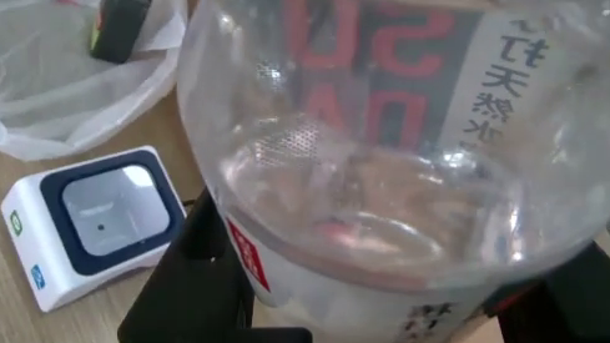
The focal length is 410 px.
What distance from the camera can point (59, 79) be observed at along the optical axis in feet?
1.361

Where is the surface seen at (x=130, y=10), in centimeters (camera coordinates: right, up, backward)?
(-17.1, 15.8, -40.1)

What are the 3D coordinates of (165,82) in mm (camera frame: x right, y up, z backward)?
(-131, 84, -388)

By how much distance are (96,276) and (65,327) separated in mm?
63

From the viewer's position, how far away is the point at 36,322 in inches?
12.76

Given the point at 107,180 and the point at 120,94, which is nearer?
the point at 107,180

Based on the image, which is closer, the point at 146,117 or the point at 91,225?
the point at 91,225

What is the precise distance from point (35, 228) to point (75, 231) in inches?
1.02

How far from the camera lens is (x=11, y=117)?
0.367 metres

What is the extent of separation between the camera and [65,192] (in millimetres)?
320

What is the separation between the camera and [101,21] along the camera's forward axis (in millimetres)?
416

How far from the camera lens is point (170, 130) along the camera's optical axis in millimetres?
469

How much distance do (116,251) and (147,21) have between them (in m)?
0.246

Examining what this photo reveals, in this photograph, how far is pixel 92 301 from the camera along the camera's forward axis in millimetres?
351

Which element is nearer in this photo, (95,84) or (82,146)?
(82,146)

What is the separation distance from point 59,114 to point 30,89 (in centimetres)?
3.5

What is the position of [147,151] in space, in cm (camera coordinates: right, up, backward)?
(-13.7, 1.8, -36.4)

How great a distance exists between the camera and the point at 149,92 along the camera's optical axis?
371 millimetres

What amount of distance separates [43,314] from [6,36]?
26.7 cm

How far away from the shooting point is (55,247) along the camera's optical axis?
0.995 ft

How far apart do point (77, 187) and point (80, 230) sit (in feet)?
0.112
